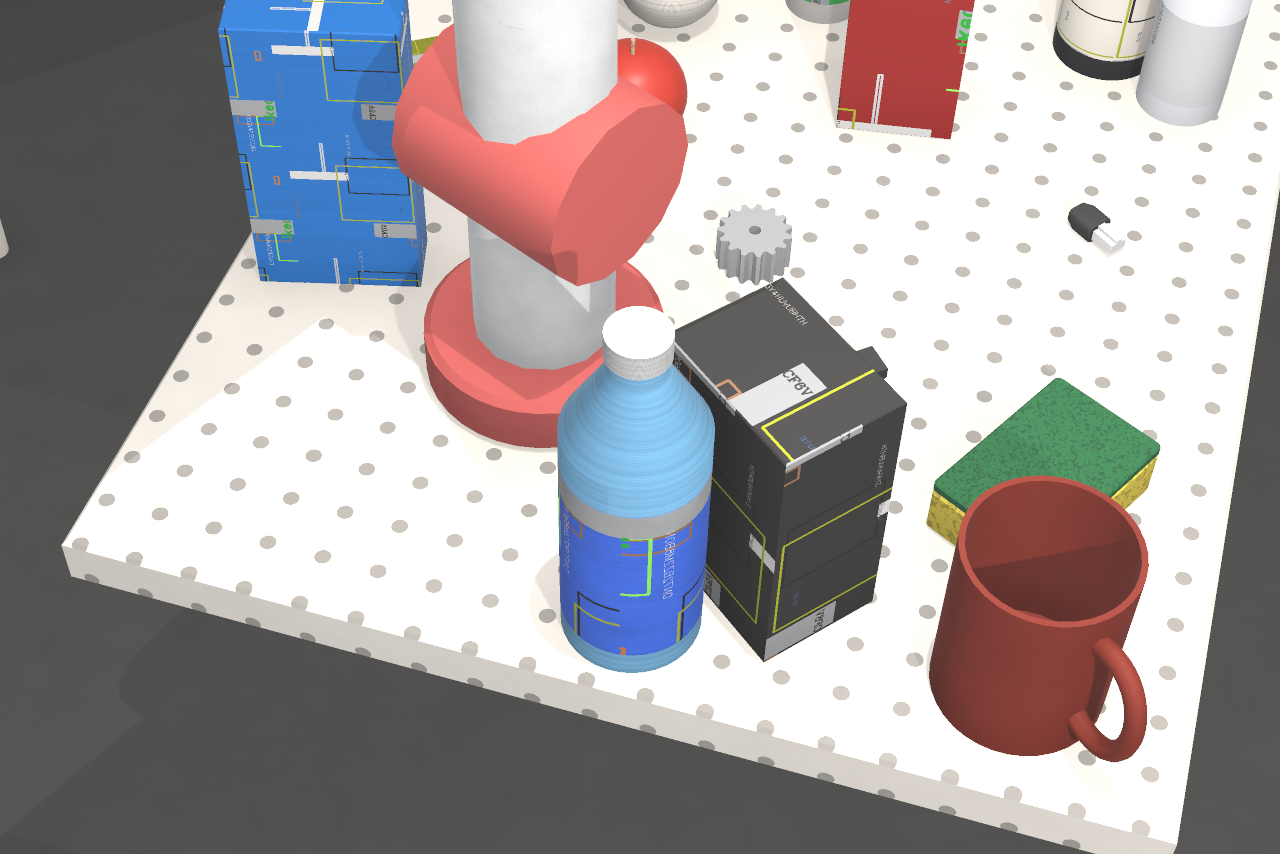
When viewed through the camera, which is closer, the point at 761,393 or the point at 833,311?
the point at 761,393

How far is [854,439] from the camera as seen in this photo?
913 mm

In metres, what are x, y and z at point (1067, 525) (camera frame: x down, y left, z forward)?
(0.045, -0.196, 0.970)

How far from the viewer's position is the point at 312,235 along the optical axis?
44.72 inches

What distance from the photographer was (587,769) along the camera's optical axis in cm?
184.7

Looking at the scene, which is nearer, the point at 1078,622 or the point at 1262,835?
the point at 1078,622

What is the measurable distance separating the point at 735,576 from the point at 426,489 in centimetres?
17.8

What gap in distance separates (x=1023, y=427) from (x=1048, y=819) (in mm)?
203

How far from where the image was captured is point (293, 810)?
1.815 metres

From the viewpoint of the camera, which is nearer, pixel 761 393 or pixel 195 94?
pixel 761 393

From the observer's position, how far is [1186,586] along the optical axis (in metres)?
1.042

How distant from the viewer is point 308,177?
1.103 metres

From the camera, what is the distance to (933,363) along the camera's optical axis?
1135 mm

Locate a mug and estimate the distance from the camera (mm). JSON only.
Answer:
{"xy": [1033, 661], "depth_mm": 920}

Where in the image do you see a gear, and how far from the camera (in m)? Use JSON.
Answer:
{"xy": [753, 244], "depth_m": 1.160}

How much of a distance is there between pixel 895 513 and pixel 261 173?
0.373 metres

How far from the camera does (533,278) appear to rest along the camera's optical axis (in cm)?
103.0

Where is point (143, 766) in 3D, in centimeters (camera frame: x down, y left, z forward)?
(29.6, 43.3, 184.0)

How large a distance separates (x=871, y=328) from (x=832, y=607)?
0.660ft
